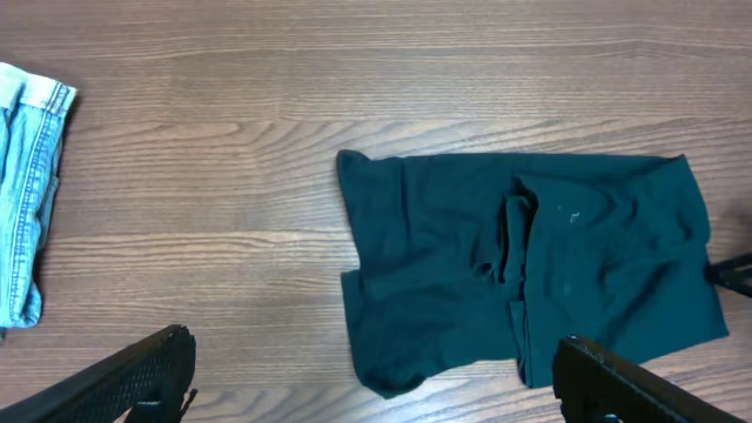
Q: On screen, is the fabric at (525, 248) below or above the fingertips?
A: The fabric at (525, 248) appears above the fingertips in the picture.
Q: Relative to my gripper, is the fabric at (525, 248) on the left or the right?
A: Right, no doubt.
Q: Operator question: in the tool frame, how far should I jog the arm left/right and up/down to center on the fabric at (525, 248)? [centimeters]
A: Move 16.3 centimeters right and 14.7 centimeters down.
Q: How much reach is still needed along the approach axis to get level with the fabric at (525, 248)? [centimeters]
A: Around 28.7 centimeters to go.
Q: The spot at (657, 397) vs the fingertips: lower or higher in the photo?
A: In the photo, the spot at (657, 397) appears lower than the fingertips.
